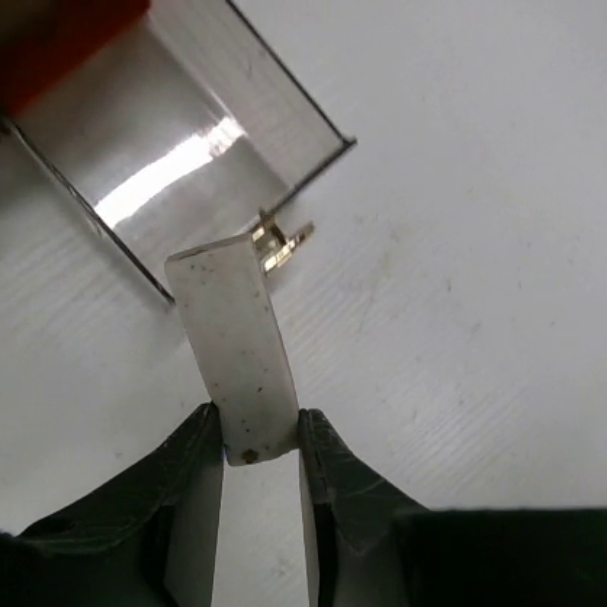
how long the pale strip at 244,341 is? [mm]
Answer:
52 mm
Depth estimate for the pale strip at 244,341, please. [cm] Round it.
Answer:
13 cm
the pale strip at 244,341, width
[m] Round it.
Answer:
0.02 m
